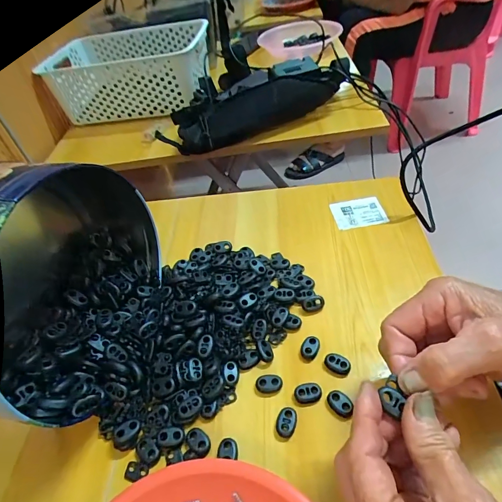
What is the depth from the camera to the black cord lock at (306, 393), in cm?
29.0
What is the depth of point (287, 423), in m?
0.275
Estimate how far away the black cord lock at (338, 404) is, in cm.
28.2
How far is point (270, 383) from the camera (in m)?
0.298
